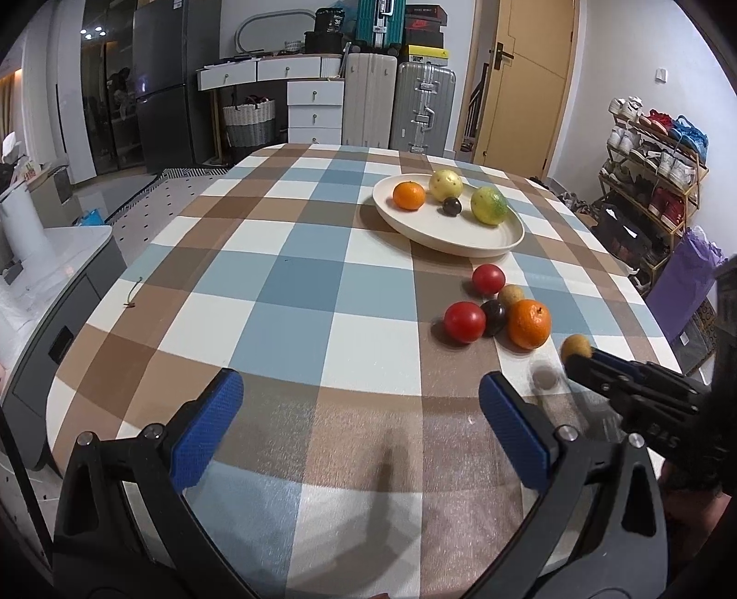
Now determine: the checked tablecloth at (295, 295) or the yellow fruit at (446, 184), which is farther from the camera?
yellow fruit

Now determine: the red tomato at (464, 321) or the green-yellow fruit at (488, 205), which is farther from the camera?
green-yellow fruit

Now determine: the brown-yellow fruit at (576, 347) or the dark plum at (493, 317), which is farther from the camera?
dark plum

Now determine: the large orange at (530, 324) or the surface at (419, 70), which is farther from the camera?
surface at (419, 70)

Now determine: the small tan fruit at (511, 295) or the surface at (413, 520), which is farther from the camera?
small tan fruit at (511, 295)

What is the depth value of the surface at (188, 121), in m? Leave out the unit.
1.445

